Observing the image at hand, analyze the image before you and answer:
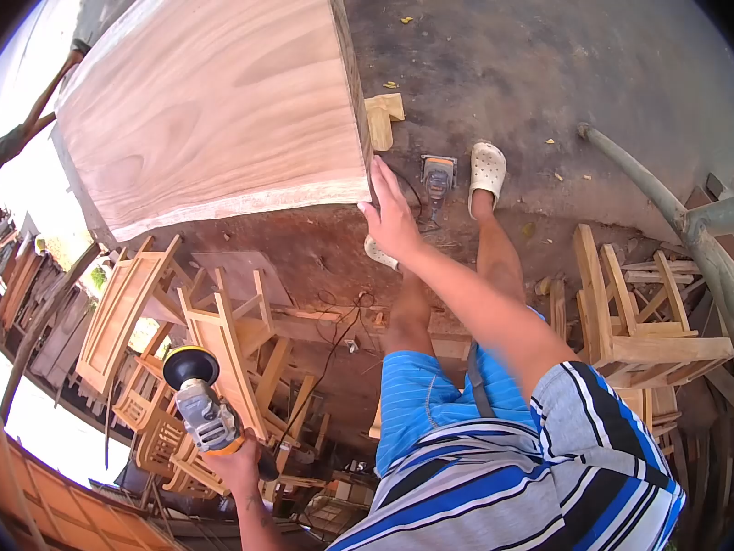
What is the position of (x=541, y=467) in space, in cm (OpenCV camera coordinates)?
(14.3, 15.5, 15.7)

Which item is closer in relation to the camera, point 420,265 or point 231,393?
point 420,265

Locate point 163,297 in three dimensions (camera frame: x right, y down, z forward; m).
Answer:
(-1.281, 0.126, 1.439)

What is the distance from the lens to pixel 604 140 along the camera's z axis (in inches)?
17.71

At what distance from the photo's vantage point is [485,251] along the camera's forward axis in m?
0.678

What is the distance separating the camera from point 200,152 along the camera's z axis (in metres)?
0.423

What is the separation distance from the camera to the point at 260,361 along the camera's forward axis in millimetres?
2136

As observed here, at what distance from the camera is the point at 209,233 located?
1499mm

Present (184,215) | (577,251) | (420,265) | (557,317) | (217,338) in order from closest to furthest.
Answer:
(420,265), (184,215), (577,251), (557,317), (217,338)

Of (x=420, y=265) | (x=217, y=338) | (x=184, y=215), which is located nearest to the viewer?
(x=420, y=265)

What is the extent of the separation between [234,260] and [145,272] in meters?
0.639

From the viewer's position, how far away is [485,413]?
0.384m

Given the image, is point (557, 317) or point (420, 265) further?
point (557, 317)

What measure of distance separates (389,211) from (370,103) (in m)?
0.357

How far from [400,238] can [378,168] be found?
113 millimetres

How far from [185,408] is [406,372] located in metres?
0.427

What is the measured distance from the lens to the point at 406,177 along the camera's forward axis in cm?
89.6

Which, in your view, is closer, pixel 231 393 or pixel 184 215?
pixel 184 215

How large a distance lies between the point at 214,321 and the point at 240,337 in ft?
0.691

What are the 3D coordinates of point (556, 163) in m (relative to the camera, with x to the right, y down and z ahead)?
(0.596, -0.362, 0.695)

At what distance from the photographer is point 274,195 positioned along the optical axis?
1.507 ft

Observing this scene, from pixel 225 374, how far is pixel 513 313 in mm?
1795

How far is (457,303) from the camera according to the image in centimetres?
34.5
